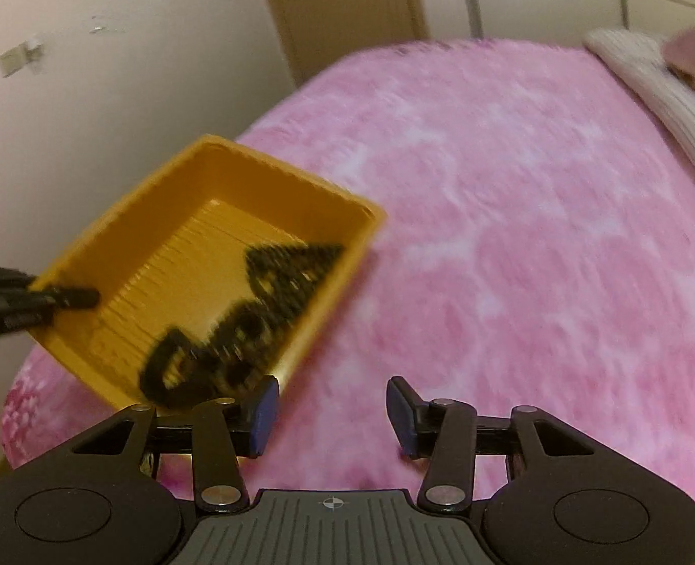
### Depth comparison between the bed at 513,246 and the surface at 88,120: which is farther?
surface at 88,120

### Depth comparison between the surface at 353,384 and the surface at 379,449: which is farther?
surface at 353,384

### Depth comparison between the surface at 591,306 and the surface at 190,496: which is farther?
surface at 591,306

